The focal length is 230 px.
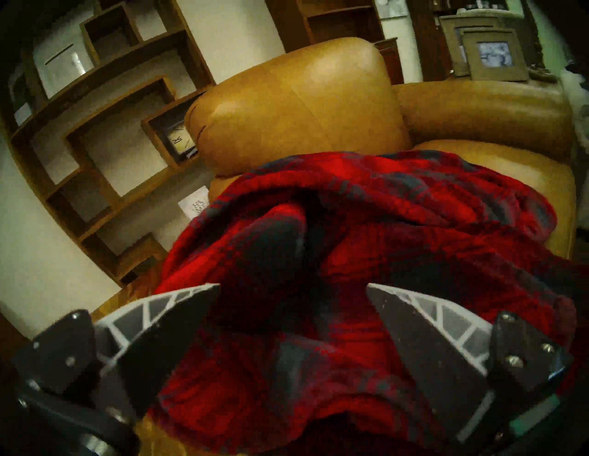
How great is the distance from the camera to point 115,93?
1.076 meters

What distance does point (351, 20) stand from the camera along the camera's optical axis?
174.4 cm

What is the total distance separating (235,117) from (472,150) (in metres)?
0.683

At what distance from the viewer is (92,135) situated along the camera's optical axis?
1.079 metres

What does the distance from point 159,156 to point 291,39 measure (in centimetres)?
123.3

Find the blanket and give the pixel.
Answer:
(350, 223)

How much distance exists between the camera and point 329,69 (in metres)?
0.661

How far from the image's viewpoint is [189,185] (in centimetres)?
150.3

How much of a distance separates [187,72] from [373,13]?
5.396 feet

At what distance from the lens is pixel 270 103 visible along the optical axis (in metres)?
0.598

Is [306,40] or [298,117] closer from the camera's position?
[298,117]

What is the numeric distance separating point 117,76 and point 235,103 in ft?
3.629

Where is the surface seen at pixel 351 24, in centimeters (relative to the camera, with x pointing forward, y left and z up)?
(176.5, -54.4, 187.0)

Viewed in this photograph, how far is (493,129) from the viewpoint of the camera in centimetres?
57.9

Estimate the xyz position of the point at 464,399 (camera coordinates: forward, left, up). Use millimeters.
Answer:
(47, -47, -47)

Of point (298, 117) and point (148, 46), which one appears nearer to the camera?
point (298, 117)

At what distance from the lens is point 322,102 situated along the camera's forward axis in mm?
638

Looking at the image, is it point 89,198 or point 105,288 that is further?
point 105,288
